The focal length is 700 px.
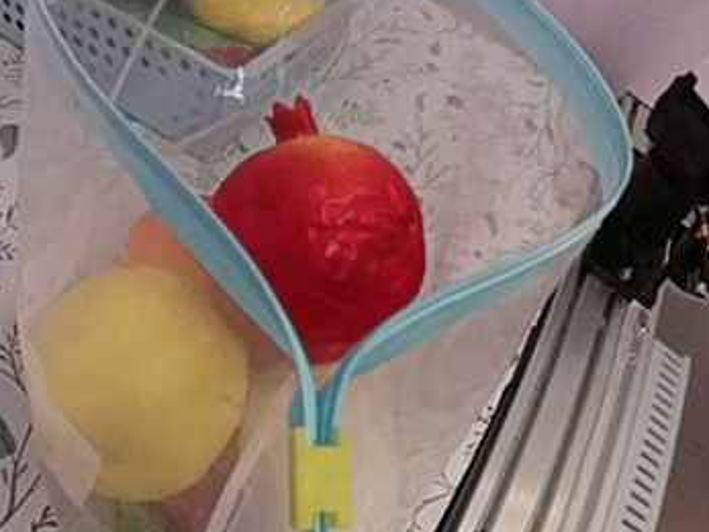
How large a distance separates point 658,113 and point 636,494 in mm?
283

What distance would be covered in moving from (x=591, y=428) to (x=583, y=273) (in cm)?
13.6

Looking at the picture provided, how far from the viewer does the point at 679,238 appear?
0.58 meters

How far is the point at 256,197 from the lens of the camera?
0.682 ft

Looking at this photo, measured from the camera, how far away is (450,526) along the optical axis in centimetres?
36.2

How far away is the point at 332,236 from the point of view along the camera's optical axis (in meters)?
0.20

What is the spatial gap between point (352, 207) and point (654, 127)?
395mm

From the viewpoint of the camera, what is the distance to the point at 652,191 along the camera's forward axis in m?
0.53

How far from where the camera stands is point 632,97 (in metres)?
0.74

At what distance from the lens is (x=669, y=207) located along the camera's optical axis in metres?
0.53

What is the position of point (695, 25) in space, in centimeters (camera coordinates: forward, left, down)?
(66.0, -36.7, -25.9)

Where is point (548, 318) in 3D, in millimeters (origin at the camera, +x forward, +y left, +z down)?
(481, -138, 36)

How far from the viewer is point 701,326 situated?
54.2 centimetres

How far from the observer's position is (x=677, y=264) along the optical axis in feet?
1.87

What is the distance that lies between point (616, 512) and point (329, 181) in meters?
0.32

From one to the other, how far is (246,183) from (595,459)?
319 mm

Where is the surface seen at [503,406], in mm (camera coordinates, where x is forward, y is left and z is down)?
(423, -94, 87)
